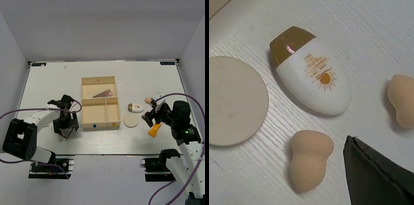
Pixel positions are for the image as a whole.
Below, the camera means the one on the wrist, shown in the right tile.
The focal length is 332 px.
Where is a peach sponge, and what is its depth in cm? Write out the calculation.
Location: (308, 159)
Edge pixels: (308, 190), (312, 131)
Apparent size = √((312 - 308)² + (190 - 131)²) = 59 px
Actual size ≈ 5.4 cm
Depth = focal length × actual size / apparent size = 332 × 5.4 / 59 = 30.4 cm
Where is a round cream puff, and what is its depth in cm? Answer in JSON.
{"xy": [222, 100], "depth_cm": 31.6}
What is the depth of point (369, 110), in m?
0.349
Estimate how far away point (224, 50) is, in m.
0.339
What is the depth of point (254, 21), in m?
0.352
